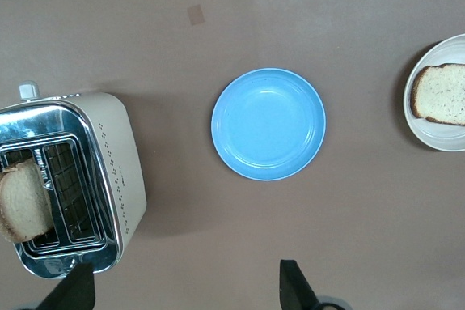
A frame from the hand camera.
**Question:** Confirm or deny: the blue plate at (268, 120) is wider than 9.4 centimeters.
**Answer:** yes

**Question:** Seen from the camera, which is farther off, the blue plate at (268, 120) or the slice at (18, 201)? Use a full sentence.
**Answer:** Comparing the slice at (18, 201) and the blue plate at (268, 120), the more distant object is the blue plate.

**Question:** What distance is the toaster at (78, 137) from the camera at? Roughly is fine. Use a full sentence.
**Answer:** The distance from the camera to the toaster at (78, 137) is 39 centimeters.

